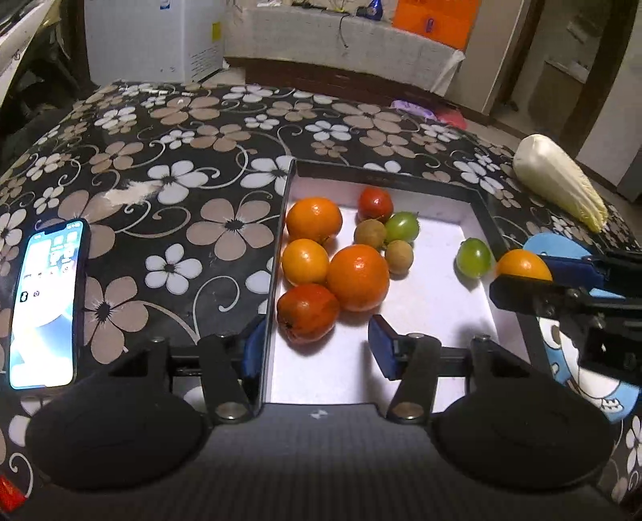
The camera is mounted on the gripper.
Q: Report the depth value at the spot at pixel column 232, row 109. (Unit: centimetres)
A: Roughly 37.5 centimetres from the viewpoint.
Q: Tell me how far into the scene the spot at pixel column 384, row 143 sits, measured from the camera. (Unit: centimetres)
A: Roughly 36.6 centimetres from the viewpoint.
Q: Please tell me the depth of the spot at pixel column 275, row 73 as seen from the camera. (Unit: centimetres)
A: 152.8 centimetres, roughly.
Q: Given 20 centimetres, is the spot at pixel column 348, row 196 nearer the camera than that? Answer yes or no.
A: No
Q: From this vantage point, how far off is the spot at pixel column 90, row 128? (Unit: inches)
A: About 12.4 inches from the camera.
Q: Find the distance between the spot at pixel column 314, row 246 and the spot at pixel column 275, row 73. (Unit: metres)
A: I get 1.718 metres.
